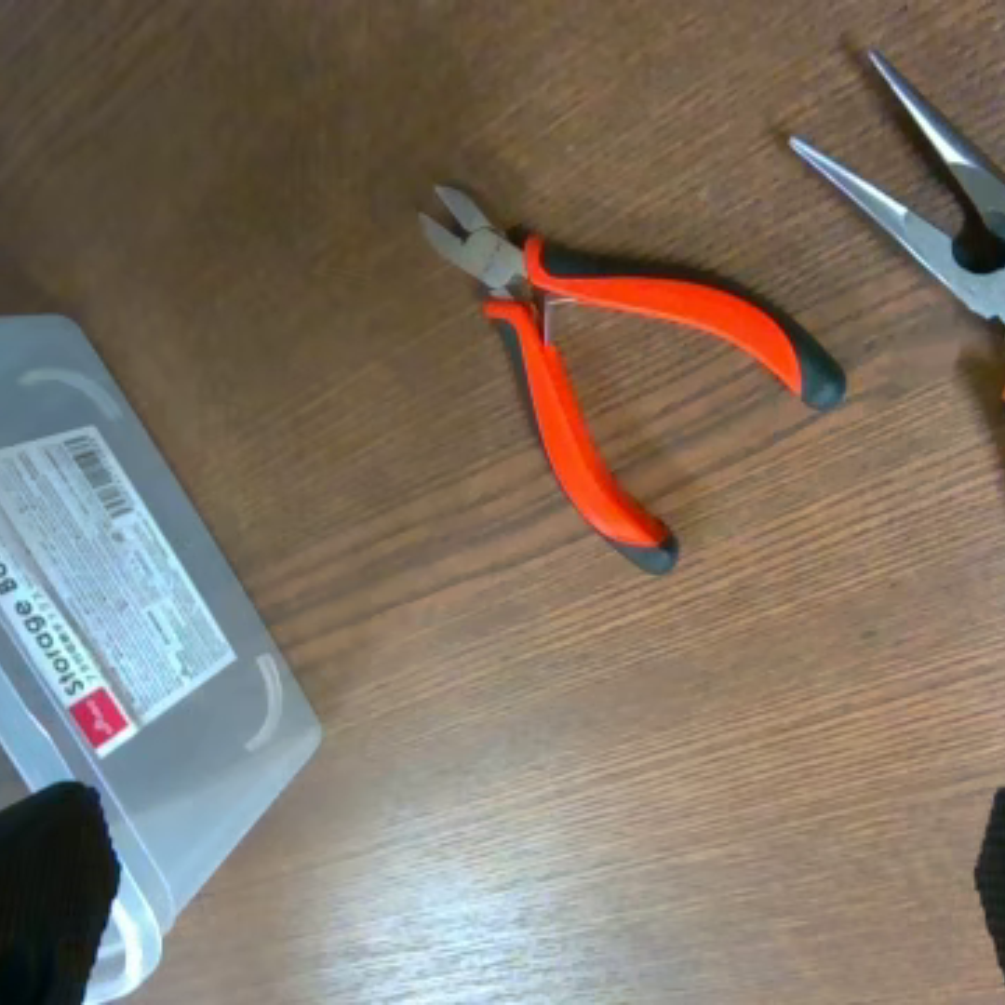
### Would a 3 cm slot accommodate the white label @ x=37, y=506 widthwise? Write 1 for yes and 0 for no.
0

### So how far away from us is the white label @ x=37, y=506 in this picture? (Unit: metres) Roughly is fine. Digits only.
0.24

